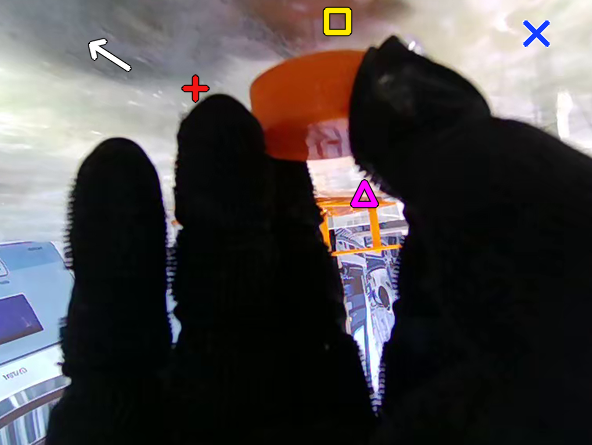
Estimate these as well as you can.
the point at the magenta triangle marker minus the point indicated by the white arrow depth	298 mm
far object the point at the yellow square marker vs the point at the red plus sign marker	the point at the red plus sign marker
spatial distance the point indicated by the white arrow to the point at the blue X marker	107 mm
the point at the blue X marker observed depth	105 mm
